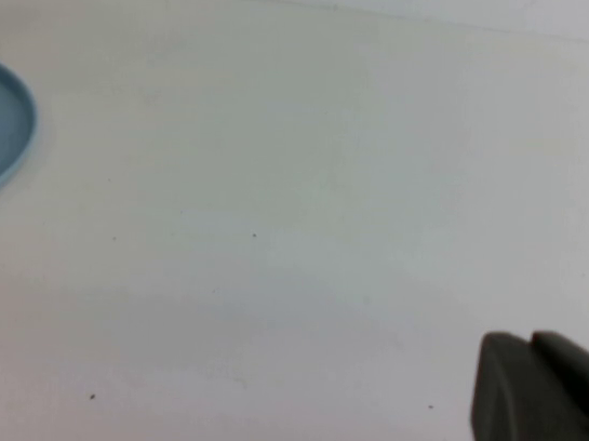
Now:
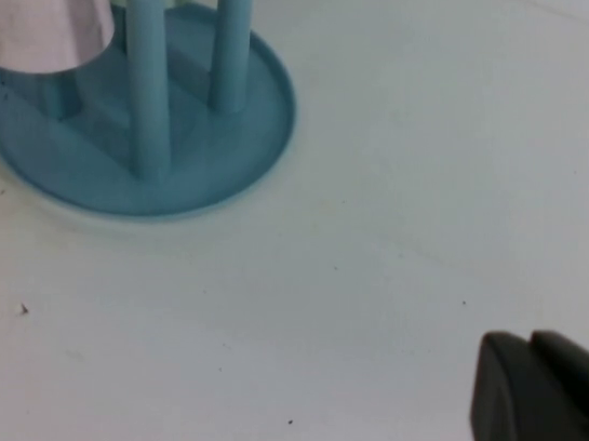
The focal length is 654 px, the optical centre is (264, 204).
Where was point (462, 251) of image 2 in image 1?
[239, 196]
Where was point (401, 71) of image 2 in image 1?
[142, 64]
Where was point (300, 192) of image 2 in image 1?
[58, 181]
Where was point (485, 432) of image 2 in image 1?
on the gripper
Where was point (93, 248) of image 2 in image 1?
out of view
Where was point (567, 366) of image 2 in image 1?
on the gripper
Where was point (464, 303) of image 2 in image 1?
[252, 238]
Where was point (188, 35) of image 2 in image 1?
out of view
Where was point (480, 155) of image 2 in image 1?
[236, 116]
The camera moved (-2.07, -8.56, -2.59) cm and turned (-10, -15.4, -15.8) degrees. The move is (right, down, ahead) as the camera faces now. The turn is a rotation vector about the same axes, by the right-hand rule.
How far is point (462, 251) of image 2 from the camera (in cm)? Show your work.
Match in image 1: (239, 196)
Lens distortion: small
Without the rotation = (239, 196) rotated by (10, 15.4, 15.8) degrees = (436, 98)
Disparity in y = 98 − 251 = -153 px
Pixels from centre = 98 − 204 = -106 px
Depth = (focal length × move down − pixels from centre × move ahead) / disparity = (654 × (-8.56) − (-106) × (-2.59)) / (-153) = (-5598.24 − 274.54) / (-153) = -5872.78 / (-153) = 38.4 cm
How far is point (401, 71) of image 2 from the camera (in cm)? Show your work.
Match in image 1: (142, 64)
Lens distortion: small
Without the rotation = (142, 64) rotated by (10, 15.4, 15.8) degrees = (377, -65)
Disparity in y = -65 − 71 = -136 px
Pixels from centre = -65 − 204 = -269 px
Depth = (focal length × move down − pixels from centre × move ahead) / disparity = (654 × (-8.56) − (-269) × (-2.59)) / (-136) = (-5598.24 − 696.71) / (-136) = -6294.95 / (-136) = 46.3 cm
